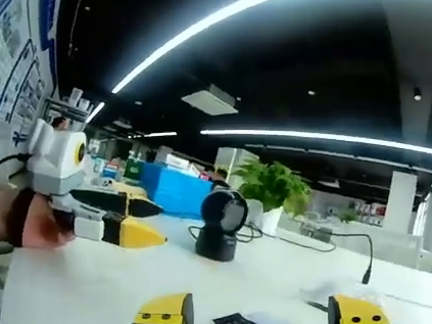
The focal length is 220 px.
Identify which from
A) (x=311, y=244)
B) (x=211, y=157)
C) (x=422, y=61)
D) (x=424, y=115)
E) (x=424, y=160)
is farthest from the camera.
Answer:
(x=211, y=157)

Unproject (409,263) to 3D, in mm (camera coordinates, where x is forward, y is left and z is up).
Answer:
(626, -894, -464)

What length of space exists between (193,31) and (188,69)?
1.387m

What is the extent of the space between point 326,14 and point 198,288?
97.59 inches

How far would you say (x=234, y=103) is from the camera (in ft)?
14.106

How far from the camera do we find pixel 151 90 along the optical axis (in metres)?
4.859

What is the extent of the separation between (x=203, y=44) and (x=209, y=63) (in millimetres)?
464

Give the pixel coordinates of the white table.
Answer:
(74, 300)

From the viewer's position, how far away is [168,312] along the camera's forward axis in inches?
3.10

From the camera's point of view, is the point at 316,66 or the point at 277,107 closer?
the point at 316,66

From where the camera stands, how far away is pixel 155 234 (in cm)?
20.5

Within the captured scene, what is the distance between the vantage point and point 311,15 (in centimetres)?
176.8

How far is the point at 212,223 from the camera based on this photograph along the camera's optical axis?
0.395m

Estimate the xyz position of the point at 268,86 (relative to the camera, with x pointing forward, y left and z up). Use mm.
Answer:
(3412, -805, 1284)

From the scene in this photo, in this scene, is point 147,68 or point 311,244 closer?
point 311,244

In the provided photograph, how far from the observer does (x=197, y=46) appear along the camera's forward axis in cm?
299.7

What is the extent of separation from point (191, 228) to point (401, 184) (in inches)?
213.62

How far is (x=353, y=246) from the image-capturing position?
0.897 metres
